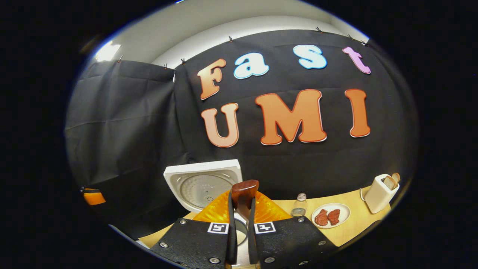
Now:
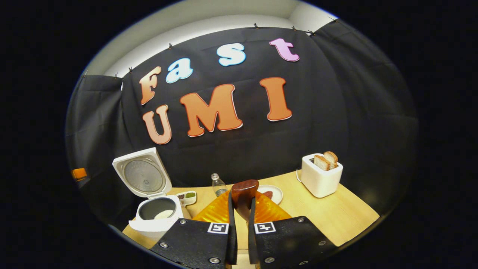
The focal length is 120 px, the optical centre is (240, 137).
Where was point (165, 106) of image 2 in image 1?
[235, 104]
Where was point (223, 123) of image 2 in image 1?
[306, 134]
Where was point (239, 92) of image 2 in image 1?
[325, 100]
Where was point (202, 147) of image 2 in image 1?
[274, 157]
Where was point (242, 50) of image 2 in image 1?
[321, 53]
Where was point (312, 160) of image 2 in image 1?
[383, 180]
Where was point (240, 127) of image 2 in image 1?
[323, 140]
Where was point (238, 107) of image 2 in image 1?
[324, 117]
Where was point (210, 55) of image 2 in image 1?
[286, 54]
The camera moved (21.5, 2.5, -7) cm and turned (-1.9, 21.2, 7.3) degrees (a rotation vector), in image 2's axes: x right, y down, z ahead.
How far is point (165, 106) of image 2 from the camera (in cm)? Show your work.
Match in image 1: (235, 104)
Lens distortion: too large to triangulate
Estimated depth ≈ 70.7 cm
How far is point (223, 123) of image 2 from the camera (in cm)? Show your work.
Match in image 1: (306, 134)
Lens distortion: too large to triangulate
Estimated depth ≈ 71.5 cm
